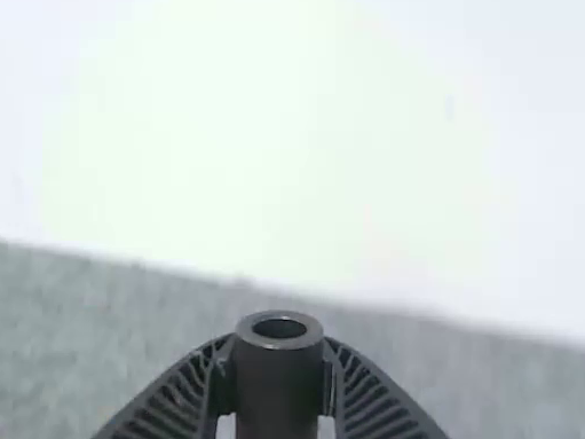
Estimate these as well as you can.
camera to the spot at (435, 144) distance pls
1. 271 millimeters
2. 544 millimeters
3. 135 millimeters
1

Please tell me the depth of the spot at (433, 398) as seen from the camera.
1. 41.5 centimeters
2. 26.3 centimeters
2

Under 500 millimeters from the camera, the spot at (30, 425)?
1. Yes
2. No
1

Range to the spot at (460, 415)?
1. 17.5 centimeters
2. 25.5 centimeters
2

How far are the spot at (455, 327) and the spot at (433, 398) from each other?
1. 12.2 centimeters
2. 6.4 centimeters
2

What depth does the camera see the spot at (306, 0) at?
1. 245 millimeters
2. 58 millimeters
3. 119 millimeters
1

